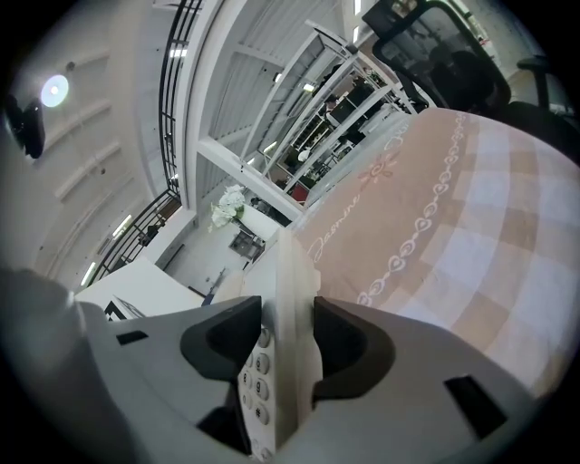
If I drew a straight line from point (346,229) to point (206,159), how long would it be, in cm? 319 cm
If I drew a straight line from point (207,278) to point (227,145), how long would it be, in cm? 416 cm
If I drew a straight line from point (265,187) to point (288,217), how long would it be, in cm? 64 cm
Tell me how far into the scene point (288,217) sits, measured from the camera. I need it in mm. 2341 mm
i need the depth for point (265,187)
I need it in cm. 206 cm
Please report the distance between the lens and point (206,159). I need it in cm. 239 cm
